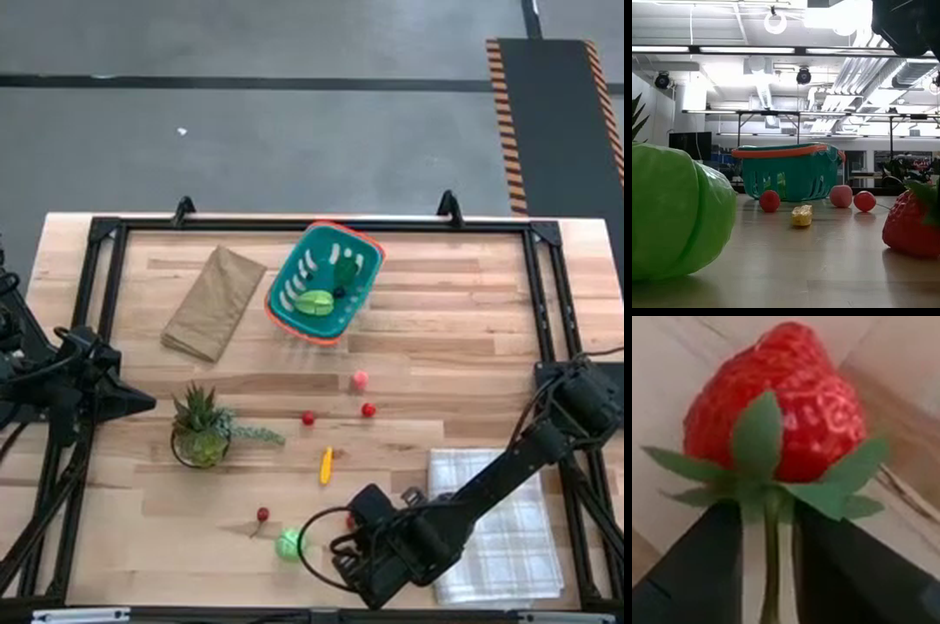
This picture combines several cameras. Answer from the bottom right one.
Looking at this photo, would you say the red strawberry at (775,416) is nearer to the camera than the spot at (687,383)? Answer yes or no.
yes
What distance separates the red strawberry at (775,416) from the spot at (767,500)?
That's roughly 15 millimeters.
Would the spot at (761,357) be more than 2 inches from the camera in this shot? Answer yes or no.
yes
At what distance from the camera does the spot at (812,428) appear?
Maybe 106 millimeters.
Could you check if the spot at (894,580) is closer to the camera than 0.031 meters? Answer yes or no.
no
